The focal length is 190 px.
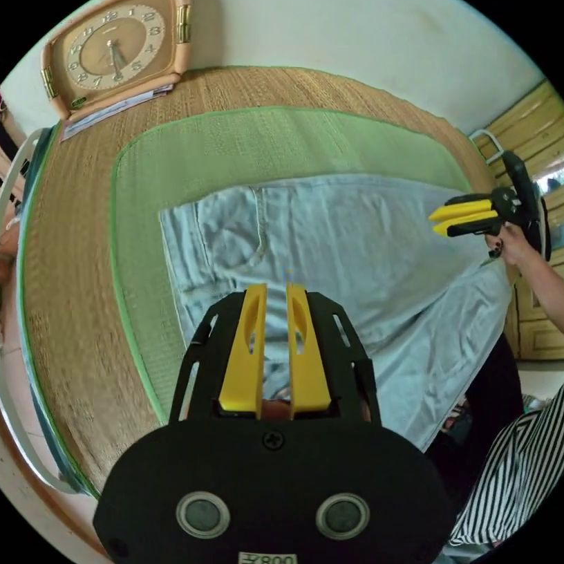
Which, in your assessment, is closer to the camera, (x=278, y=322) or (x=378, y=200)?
(x=278, y=322)

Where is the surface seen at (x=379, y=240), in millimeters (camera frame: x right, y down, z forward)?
(198, -86, 365)

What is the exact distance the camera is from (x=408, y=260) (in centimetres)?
37.8

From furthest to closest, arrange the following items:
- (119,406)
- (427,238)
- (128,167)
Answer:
(427,238) → (128,167) → (119,406)

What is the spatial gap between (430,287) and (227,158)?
0.514m

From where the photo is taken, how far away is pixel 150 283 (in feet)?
0.873

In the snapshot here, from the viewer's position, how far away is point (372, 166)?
1.408ft

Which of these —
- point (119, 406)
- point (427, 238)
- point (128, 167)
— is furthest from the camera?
point (427, 238)

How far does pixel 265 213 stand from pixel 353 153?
1.060 feet

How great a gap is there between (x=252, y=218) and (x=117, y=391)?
375 millimetres

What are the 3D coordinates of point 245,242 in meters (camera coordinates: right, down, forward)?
(-0.057, -0.063, 0.297)

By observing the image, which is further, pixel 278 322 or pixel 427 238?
pixel 427 238

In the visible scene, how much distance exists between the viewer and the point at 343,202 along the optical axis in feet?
1.186

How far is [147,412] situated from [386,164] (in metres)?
0.784

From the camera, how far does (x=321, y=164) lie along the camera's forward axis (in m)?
0.387

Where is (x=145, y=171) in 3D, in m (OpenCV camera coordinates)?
(-0.271, -0.228, 0.296)

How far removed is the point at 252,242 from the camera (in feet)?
0.983

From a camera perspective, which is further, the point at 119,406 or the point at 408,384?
the point at 408,384

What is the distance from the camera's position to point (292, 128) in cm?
39.4

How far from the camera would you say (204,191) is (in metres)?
0.316

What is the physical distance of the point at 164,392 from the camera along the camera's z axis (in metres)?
0.237

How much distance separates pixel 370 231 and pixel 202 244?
317 millimetres
